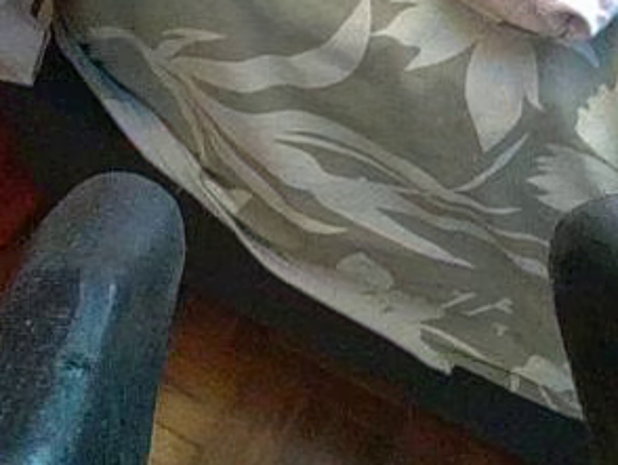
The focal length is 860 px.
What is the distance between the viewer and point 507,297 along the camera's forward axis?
424 millimetres

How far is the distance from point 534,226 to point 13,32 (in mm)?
234

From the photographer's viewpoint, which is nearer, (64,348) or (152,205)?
(64,348)

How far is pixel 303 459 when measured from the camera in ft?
2.165

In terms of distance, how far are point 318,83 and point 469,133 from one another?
65mm

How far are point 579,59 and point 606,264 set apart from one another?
233mm

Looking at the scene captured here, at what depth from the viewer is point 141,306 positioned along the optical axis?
0.078 meters

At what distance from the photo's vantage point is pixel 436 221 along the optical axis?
394mm

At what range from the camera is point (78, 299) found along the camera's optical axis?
0.229ft

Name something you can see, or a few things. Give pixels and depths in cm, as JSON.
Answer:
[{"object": "parquet floor", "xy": [259, 457], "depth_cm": 66.0}]

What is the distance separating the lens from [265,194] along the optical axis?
428 mm

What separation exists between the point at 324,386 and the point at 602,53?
1.408 ft

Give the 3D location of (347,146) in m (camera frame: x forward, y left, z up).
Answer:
(0.374, -0.017, 0.037)

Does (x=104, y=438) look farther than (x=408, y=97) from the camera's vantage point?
No

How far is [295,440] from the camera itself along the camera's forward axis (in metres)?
0.665

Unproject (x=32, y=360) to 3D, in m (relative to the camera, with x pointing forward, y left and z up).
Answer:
(0.064, 0.020, -0.009)

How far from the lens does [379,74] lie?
13.04 inches

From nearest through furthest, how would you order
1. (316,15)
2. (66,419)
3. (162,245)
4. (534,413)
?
(66,419), (162,245), (316,15), (534,413)
